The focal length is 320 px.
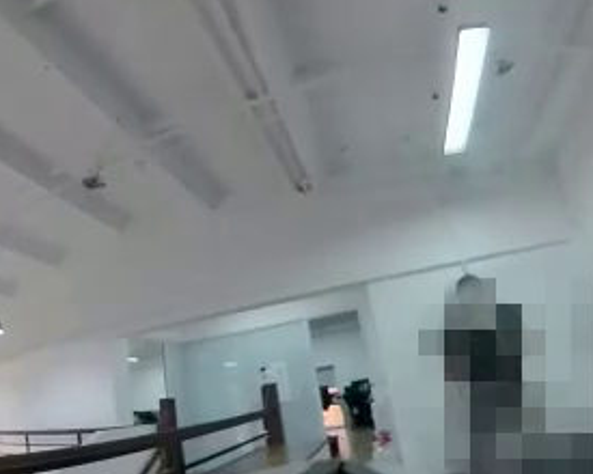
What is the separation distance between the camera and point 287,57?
255.6 cm

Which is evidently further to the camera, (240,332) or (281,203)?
(240,332)

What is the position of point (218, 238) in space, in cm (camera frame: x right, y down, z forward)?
(-97.0, 0.0, 407.7)

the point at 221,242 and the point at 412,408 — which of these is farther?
the point at 221,242

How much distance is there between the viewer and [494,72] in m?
2.06

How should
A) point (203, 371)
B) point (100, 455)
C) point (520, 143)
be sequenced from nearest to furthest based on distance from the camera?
point (100, 455), point (520, 143), point (203, 371)

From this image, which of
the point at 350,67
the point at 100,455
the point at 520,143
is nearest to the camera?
the point at 100,455

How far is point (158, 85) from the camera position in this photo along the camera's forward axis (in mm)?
2671

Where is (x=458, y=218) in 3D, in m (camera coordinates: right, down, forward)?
(1.802, -0.253, 3.417)

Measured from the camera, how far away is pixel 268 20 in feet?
7.24

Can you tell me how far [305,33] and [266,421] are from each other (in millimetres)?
3474

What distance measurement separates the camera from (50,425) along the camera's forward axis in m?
3.85

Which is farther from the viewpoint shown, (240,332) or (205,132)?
(240,332)

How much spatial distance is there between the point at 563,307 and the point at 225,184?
13.791 feet

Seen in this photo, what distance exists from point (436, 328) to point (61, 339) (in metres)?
5.18

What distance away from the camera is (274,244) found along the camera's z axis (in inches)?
151.46

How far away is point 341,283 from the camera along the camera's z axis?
3472 millimetres

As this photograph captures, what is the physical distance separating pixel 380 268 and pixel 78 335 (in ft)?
13.99

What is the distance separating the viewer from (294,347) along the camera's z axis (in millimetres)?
5217

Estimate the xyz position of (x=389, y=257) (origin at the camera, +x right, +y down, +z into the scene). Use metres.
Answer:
(1.007, 0.207, 3.445)

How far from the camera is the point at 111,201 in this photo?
13.264ft

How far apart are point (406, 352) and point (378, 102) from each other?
2.52 meters

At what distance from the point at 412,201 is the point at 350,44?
6.077 feet
